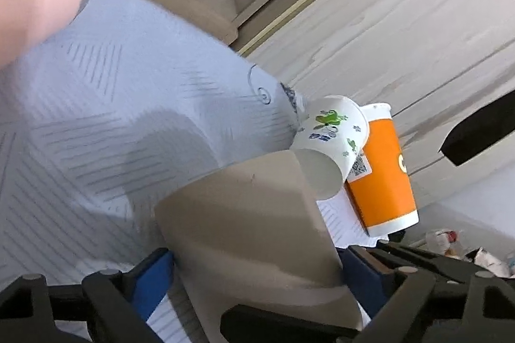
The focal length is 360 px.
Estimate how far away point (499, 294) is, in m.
0.075
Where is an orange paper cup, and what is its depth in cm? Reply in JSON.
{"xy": [379, 181], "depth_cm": 36.1}
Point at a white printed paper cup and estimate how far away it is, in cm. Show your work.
Location: (334, 131)
Opposite edges: (298, 130), (355, 160)
Apparent span = sqrt((355 - 298)^2 + (160 - 130)^2) = 64 px
Physical span: about 5.5 cm
Depth = focal length * physical span / apparent span = 360 * 5.5 / 64 = 30.9 cm
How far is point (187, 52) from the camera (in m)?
0.282
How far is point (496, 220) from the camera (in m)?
1.161
